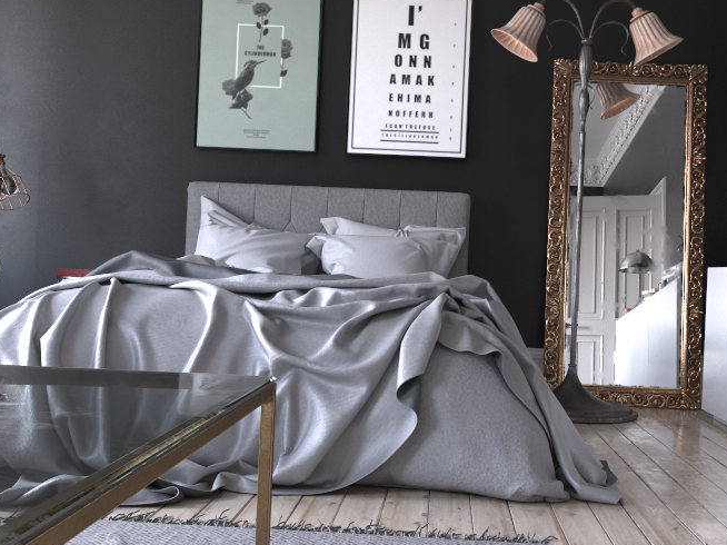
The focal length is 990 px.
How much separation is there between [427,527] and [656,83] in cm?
411

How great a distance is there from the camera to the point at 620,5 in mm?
6269

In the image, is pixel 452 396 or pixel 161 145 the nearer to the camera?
pixel 452 396

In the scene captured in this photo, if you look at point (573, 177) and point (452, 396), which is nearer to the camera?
point (452, 396)

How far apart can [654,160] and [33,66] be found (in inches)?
159

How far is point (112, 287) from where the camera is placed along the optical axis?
3882 millimetres

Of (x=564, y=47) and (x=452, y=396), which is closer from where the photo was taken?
(x=452, y=396)

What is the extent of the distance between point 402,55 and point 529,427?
3487 mm

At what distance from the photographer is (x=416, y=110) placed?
20.8 feet

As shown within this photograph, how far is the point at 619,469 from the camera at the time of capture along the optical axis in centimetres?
399

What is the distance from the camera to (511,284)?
6.32 m

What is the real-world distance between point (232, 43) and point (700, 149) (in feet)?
10.1

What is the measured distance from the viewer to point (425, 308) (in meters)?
3.72

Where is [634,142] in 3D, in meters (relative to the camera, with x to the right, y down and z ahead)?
(1.73, -0.83, 6.19)

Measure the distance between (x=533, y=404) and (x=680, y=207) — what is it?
3045mm

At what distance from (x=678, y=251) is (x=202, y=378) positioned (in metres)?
4.90

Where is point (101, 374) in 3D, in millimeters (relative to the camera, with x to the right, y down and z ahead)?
(-465, 182, 1799)

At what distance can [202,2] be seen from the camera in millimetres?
6443

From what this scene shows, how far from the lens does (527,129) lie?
6.32 m

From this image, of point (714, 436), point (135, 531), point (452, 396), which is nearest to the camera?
point (135, 531)

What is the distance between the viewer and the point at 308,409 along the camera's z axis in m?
3.52

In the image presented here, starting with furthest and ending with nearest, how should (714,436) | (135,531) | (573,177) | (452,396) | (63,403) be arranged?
(573,177)
(714,436)
(452,396)
(135,531)
(63,403)

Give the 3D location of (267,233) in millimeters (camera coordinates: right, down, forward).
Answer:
(-564, -233, 5886)
